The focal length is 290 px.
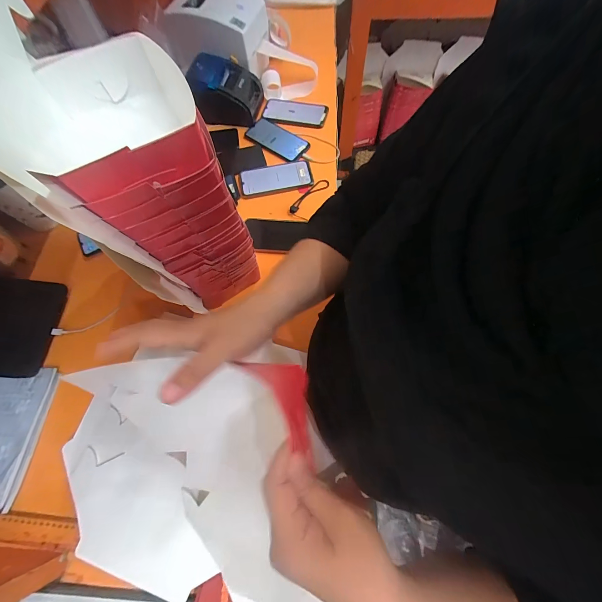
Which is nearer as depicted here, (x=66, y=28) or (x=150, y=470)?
(x=150, y=470)

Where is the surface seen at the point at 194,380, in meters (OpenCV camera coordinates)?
(-0.081, 0.061, 0.218)

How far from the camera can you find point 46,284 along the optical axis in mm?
564

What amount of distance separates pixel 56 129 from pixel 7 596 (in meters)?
0.534

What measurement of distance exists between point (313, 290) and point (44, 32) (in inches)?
45.09

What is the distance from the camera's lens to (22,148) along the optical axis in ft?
1.123

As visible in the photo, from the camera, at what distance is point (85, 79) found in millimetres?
308

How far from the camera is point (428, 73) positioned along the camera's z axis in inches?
49.39

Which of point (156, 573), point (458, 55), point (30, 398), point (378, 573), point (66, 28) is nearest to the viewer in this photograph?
point (378, 573)

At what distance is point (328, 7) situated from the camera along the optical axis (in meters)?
0.890

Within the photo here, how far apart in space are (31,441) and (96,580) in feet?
0.754

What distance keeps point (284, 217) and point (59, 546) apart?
0.666 metres

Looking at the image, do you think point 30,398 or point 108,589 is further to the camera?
point 30,398

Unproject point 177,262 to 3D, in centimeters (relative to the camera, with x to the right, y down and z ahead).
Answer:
(-16.2, -5.0, 37.4)

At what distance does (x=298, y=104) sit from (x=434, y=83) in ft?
3.000

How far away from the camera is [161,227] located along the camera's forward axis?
31.3cm

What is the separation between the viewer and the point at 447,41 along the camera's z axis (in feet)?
3.713

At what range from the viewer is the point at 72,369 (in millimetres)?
518

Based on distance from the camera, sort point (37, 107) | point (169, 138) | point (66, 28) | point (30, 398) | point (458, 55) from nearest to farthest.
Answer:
point (169, 138) < point (37, 107) < point (30, 398) < point (66, 28) < point (458, 55)

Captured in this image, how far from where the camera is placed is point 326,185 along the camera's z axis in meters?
0.670

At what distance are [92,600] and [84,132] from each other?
0.620 metres

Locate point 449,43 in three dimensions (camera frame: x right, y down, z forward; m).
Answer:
(0.592, -1.027, 1.143)

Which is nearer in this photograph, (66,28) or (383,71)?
(66,28)
